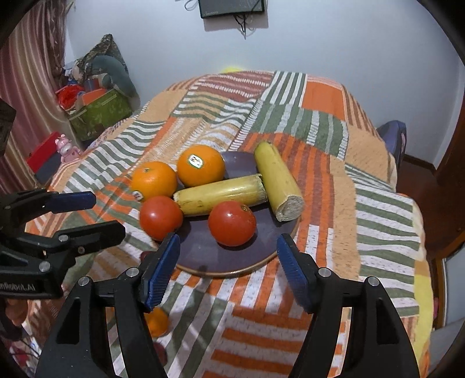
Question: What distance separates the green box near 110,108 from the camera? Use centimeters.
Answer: Roughly 113.6 cm.

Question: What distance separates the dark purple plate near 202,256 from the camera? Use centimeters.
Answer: Roughly 18.1 cm.

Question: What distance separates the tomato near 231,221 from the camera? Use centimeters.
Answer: Roughly 16.7 cm.

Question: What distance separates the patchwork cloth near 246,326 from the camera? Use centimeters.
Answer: Roughly 13.0 cm.

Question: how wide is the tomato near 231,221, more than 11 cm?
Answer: Nope.

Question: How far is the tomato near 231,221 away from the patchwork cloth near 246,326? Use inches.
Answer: Roughly 4.0 in.

